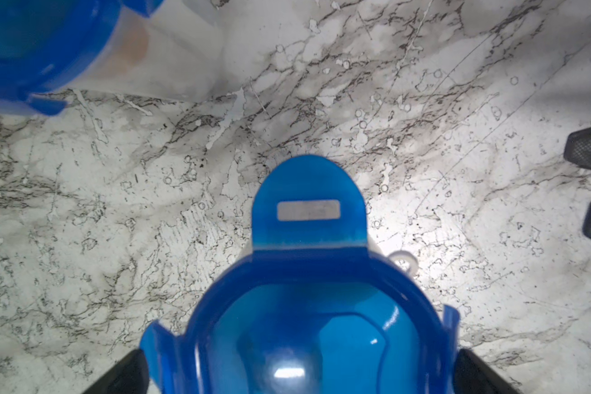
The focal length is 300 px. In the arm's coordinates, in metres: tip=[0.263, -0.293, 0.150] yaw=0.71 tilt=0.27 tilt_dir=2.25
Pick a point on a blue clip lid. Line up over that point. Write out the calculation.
Blue clip lid: at (308, 365)
Where the gripper would land: (292, 363)
Error right in the picture ≈ 0.004 m
Error up in the picture ≈ 0.006 m
Picture right, in the arm's axes = (cos(yaw), sin(yaw)) = (cos(0.71), sin(0.71)) = (0.758, 0.652)
Picture up, in the arm's axes = (-sin(yaw), cos(yaw)) = (-0.652, 0.758)
Move = error right · picture right + error up · picture up = 0.004 · (0.758, 0.652) + 0.006 · (-0.652, 0.758) = (-0.001, 0.007) m
Goal = tip + move = (0.263, -0.293) + (-0.001, 0.007) = (0.262, -0.286) m
Distance to move = √((-0.001)² + 0.007²) = 0.007 m
Lined up to begin with (within 0.02 m)? 0.007 < 0.02, so yes
